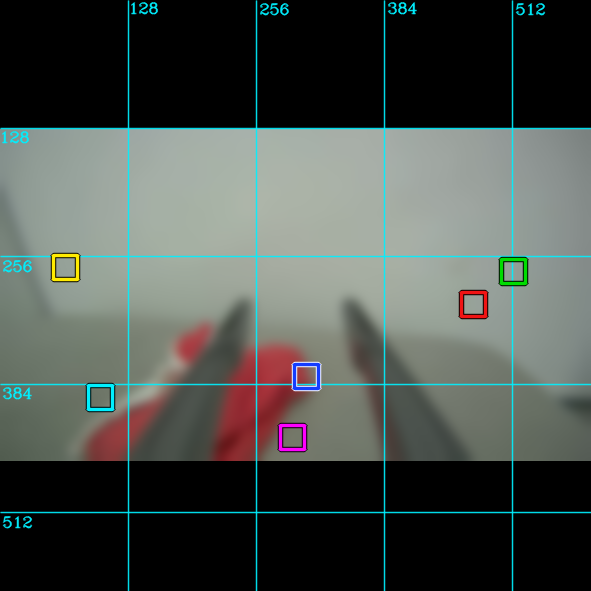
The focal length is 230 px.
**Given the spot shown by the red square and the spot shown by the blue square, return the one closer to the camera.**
the spot shown by the blue square

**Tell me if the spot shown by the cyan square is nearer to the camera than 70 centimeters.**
yep

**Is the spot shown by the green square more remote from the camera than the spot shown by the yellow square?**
nope

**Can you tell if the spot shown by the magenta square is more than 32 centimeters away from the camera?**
nope

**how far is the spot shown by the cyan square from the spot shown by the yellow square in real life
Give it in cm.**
74.9 centimeters

